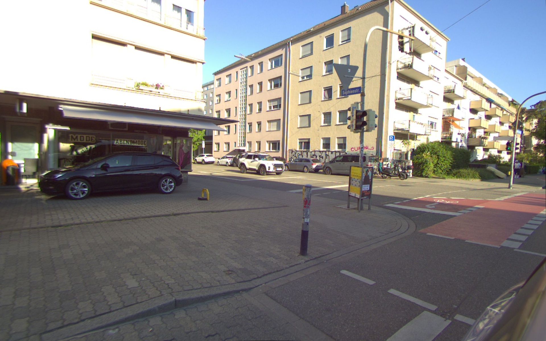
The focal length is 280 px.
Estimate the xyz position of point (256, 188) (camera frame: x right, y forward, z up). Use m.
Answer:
(-0.56, 12.72, -0.91)

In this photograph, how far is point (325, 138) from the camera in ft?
105

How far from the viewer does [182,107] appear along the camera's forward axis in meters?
12.3

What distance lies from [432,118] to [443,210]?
28.6 meters

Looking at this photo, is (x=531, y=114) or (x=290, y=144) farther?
(x=531, y=114)

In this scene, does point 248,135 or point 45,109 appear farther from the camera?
point 248,135

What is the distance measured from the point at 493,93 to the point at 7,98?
60533mm

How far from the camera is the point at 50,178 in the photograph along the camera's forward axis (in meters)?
8.21

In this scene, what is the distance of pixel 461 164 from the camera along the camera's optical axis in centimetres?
2614

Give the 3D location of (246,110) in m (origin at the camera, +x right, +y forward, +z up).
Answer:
(-3.47, 43.29, 8.34)

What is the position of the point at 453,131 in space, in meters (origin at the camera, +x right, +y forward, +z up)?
(22.31, 34.21, 4.14)

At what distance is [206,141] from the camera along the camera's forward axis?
181 ft

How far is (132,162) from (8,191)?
4174mm

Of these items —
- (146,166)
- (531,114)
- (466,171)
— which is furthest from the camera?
(531,114)

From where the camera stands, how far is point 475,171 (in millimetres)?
22325

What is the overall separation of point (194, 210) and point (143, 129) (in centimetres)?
783

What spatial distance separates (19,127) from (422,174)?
2607cm

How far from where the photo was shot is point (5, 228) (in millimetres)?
4576

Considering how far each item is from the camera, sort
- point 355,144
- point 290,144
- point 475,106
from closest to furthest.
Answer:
1. point 355,144
2. point 290,144
3. point 475,106

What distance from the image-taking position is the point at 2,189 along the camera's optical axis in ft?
31.9

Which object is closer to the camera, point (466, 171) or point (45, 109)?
point (45, 109)

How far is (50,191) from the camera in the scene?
8.25 metres

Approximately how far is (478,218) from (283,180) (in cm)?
1112
